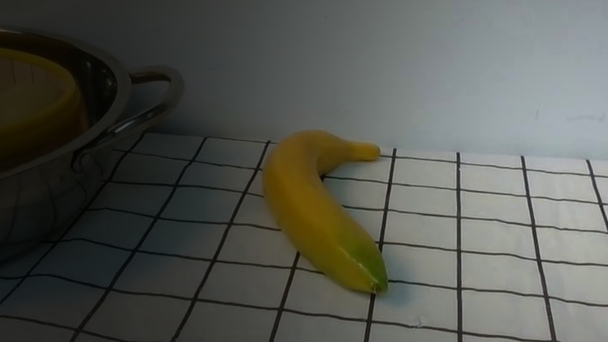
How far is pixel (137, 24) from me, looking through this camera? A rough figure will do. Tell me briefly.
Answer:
The depth of pixel (137, 24) is 57 centimetres.
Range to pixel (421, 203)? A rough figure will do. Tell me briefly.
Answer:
From the lens, pixel (421, 203) is about 52 centimetres away.
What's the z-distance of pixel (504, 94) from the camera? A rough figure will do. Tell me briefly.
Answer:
The camera is separated from pixel (504, 94) by 56 centimetres.
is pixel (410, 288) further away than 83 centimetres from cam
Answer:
Nope.
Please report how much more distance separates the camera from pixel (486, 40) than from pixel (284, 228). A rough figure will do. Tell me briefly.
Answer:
Relative to pixel (284, 228), pixel (486, 40) is further back by 8 centimetres.
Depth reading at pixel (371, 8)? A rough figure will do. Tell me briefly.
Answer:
Measured from the camera, pixel (371, 8) is 54 centimetres away.
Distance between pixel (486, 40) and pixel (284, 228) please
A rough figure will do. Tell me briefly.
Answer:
The 3D distance between pixel (486, 40) and pixel (284, 228) comes to 20 centimetres.
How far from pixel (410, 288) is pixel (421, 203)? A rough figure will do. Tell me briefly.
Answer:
The direct distance between pixel (421, 203) and pixel (410, 288) works out to 10 centimetres.
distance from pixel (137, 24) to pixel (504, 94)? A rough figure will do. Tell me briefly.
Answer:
The real-world distance between pixel (137, 24) and pixel (504, 94) is approximately 27 centimetres.
